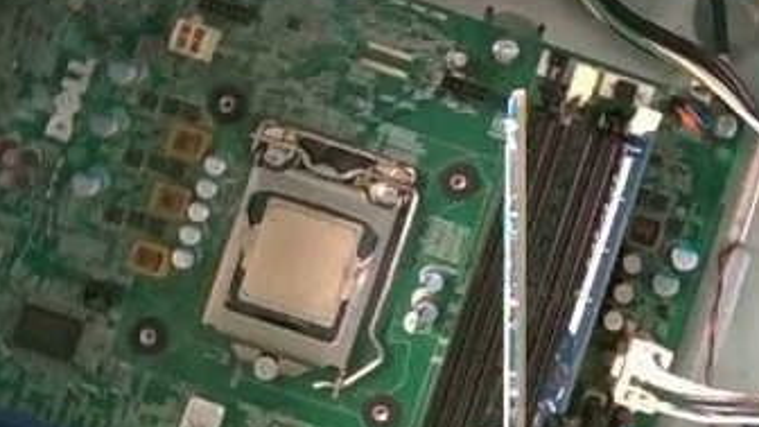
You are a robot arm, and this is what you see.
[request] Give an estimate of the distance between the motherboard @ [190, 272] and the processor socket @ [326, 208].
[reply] Straight line: 46 mm.
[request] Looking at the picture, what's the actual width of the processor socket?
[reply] About 50 mm across.
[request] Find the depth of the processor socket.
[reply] 270 mm or so.
